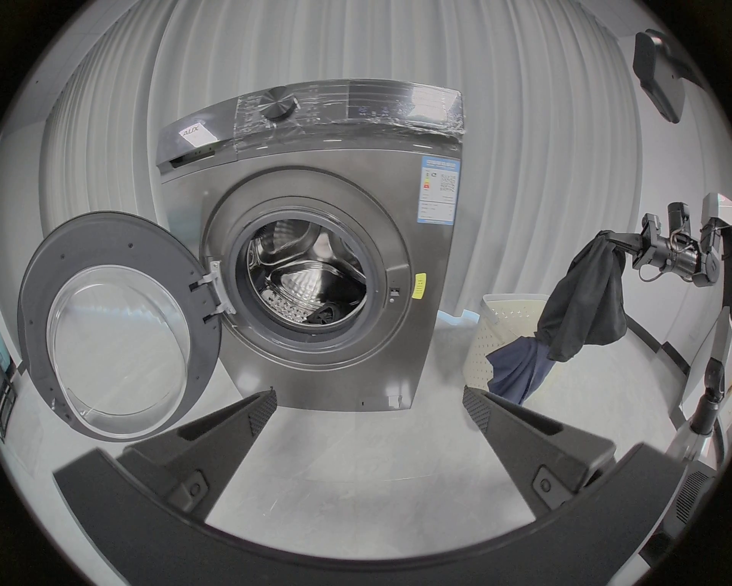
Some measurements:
Next, the distance between the washing machine at x=320, y=152 and the drum at x=294, y=262. (Unit: cm) Leave out the unit. -> 45.8
Can you tell how far the drum at x=294, y=262 is from the camera? (Unit: cm) Leave out the unit. -> 66.8
The washing machine at x=320, y=152 closer than 20 cm to the lens? Return a boolean. -> False
distance pixel x=486, y=311 and pixel x=304, y=147
(Unit: cm) Leave out the unit. -> 63.5
What is the distance between the camera and pixel x=304, y=147? (Unit: cm) Leave out the unit. -> 25.7
